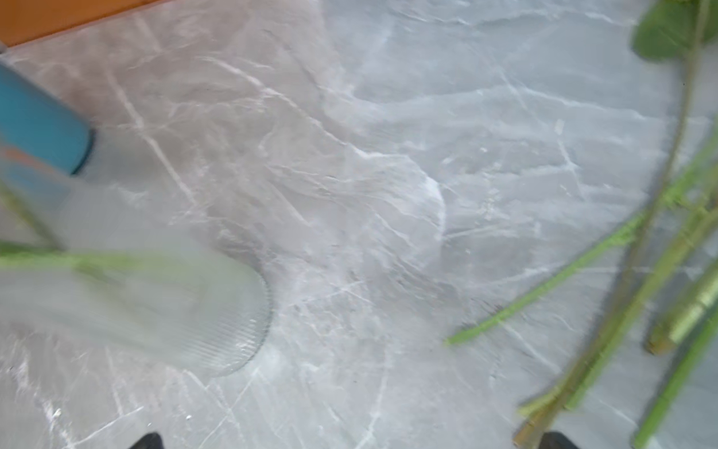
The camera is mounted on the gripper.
**Question:** Not the pixel distance, the real one: how far is pixel (294, 166) from pixel (129, 132)?
**Answer:** Just about 23.8 centimetres.

**Question:** closest to cam between pixel (439, 347) and pixel (561, 59)?
**Answer:** Should be pixel (439, 347).

**Question:** How much distance separates the camera from pixel (357, 32)?
**Answer:** It's about 41.2 centimetres away.

**Question:** Is it pixel (129, 132) or pixel (294, 166) that's farther from the camera?
**Answer:** Pixel (129, 132) sits farther back.

